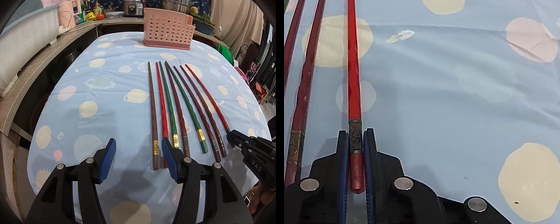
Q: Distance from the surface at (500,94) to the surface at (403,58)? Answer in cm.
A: 6.8
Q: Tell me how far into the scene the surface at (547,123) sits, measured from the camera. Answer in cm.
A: 14.2
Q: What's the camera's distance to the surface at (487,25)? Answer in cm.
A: 17.2
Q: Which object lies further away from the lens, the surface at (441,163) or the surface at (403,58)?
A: surface at (403,58)
